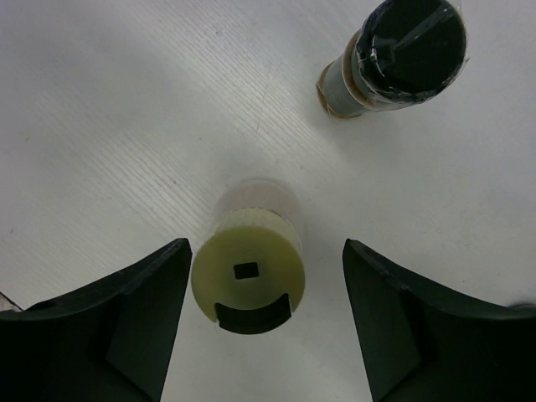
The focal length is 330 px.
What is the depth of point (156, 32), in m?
0.213
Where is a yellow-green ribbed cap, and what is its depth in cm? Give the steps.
Position in the image: (251, 271)
Edges: (192, 270), (303, 270)
Size in the image = 303 - 192 = 111 px
Real size ≈ 4.4 cm
Distance from the camera = focal length · real size / size in the image = 330 · 4.4 / 111 = 13.1 cm
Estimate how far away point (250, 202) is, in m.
0.233
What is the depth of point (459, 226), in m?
0.243
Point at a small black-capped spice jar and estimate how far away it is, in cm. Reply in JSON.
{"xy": [402, 54], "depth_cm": 12.1}
